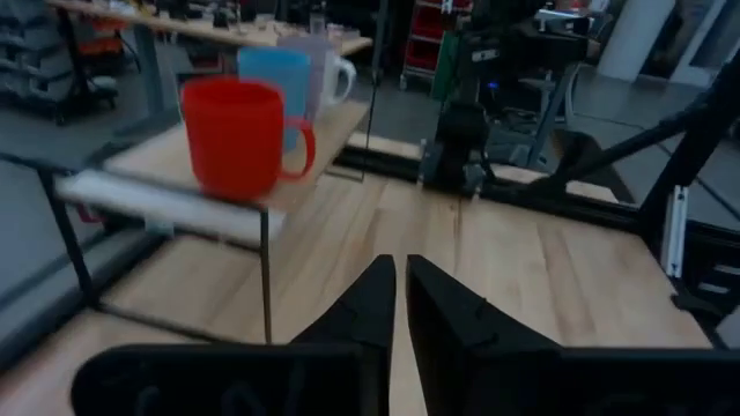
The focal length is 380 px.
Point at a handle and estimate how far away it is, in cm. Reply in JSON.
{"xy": [294, 121], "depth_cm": 34.3}
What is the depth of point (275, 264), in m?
0.50
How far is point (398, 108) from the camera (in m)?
3.50
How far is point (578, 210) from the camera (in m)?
0.70
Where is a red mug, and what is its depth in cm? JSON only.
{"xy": [237, 123], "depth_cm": 30.3}
